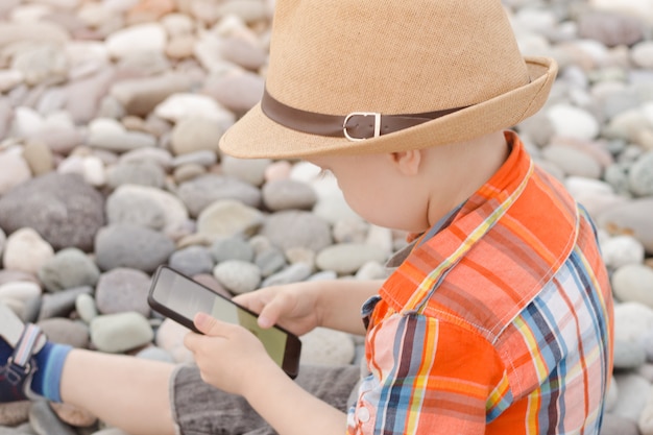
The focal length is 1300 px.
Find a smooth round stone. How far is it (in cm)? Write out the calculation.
Location: (216, 192)
Edge pixels: (176, 193), (260, 192)
Span in the image = √((260 − 176)² + (193 − 192)²) = 84 px
Actual span ≈ 10.0 cm
Distance from the camera = focal length × actual span ÷ span in the image = 1300 × 10.0 ÷ 84 = 154.8 cm
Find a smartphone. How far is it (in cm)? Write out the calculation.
Location: (221, 308)
Edge pixels: (152, 281), (299, 354)
Span in the image = √((299 − 152)² + (354 − 281)²) = 164 px
Actual span ≈ 13.5 cm
Distance from the camera = focal length × actual span ÷ span in the image = 1300 × 13.5 ÷ 164 = 107.0 cm
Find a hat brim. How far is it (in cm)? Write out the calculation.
Location: (420, 136)
Edge pixels: (223, 151), (546, 98)
Span in the image = √((546 − 223)² + (151 − 98)²) = 327 px
Actual span ≈ 22.2 cm
Distance from the camera = focal length × actual span ÷ span in the image = 1300 × 22.2 ÷ 327 = 88.3 cm
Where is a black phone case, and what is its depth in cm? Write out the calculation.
Location: (189, 323)
Edge pixels: (150, 286), (298, 357)
Span in the image = √((298 − 150)² + (357 − 286)²) = 164 px
Actual span ≈ 13.7 cm
Distance from the camera = focal length × actual span ÷ span in the image = 1300 × 13.7 ÷ 164 = 108.6 cm
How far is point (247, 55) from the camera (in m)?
1.992
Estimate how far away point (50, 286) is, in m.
1.363
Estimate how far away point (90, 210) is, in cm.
148.0
